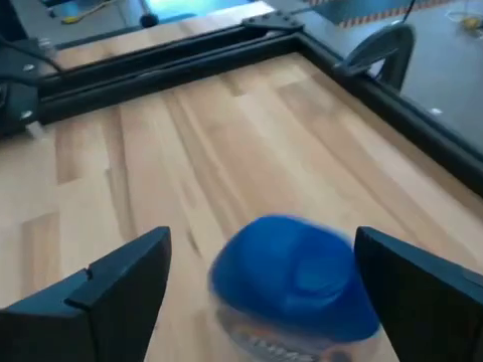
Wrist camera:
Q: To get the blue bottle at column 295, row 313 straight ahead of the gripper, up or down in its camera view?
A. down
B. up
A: A
